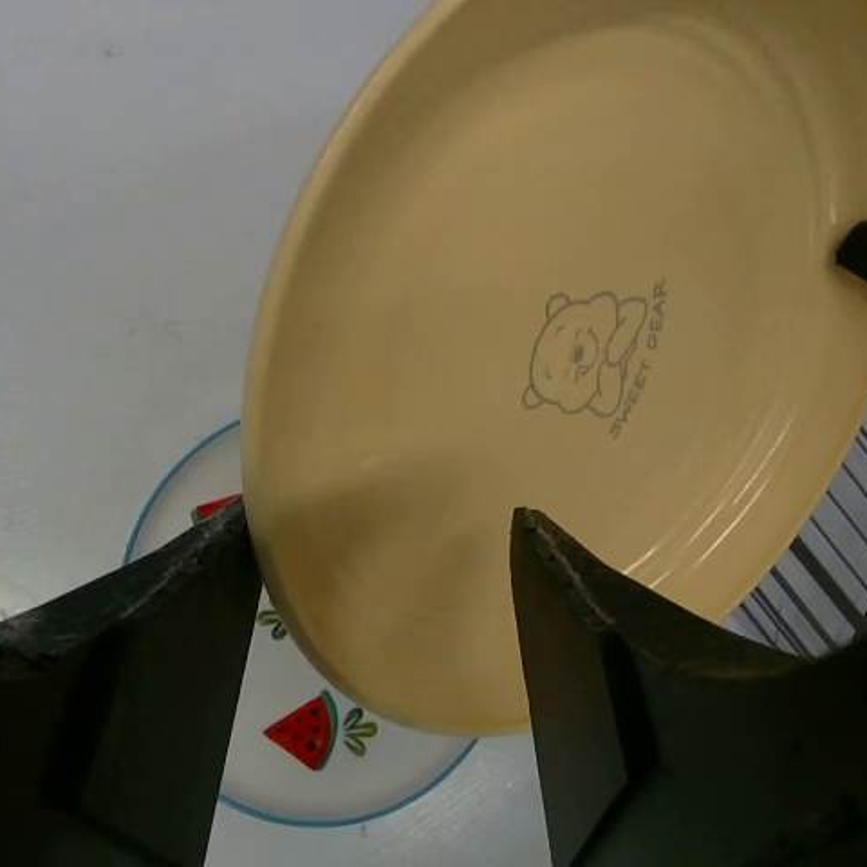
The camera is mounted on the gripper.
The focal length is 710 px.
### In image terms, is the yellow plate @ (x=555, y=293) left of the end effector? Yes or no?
No.

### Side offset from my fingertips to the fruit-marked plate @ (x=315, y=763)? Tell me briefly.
4.1 centimeters left to line up with the fruit-marked plate @ (x=315, y=763).

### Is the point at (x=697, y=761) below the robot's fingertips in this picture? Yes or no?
Yes.

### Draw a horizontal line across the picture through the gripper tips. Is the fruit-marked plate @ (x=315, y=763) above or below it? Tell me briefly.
The fruit-marked plate @ (x=315, y=763) appears below the gripper tips in the picture.

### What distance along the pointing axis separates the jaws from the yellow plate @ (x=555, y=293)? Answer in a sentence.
The yellow plate @ (x=555, y=293) is 5.0 centimeters ahead.

